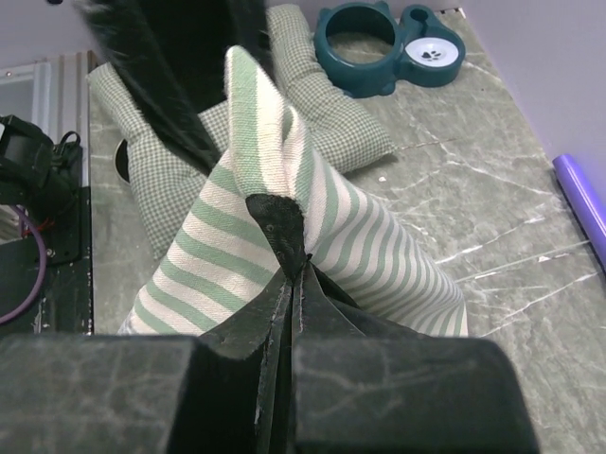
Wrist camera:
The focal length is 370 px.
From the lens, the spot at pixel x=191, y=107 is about 0.19 m away.
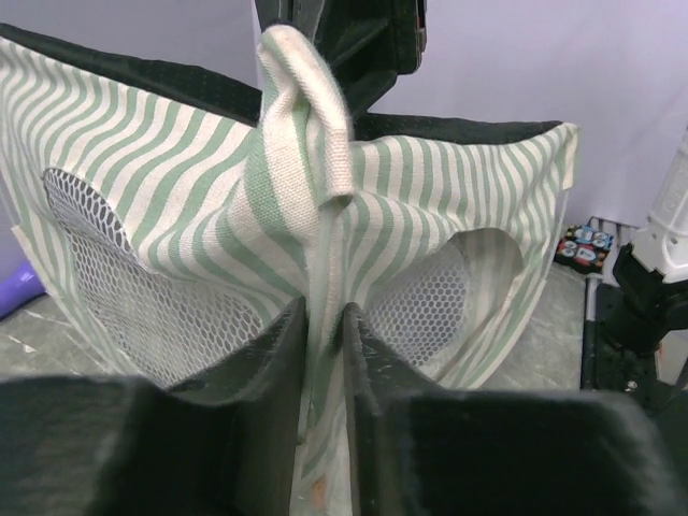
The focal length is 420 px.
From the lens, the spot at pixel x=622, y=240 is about 0.72 m away.
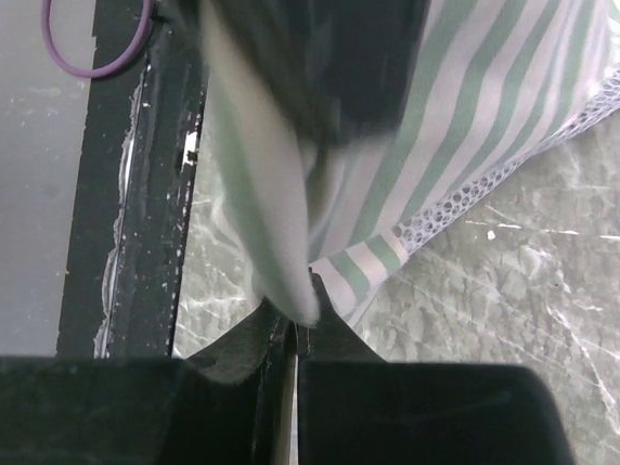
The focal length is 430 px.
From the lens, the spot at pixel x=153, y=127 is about 0.39 m away.
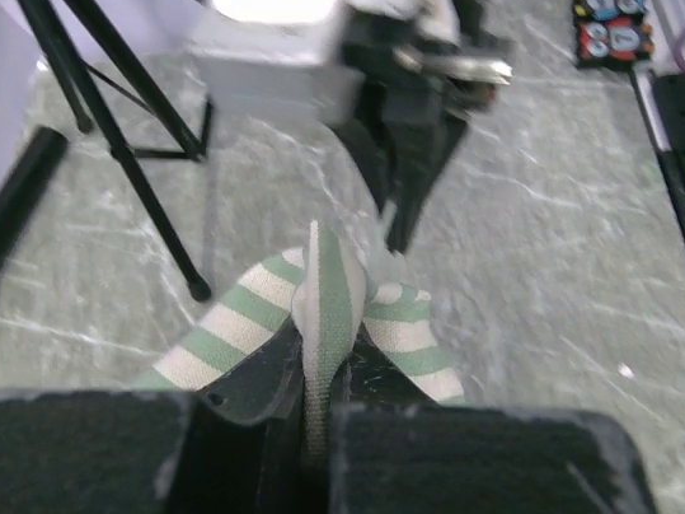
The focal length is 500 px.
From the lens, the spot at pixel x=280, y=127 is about 0.55 m away.
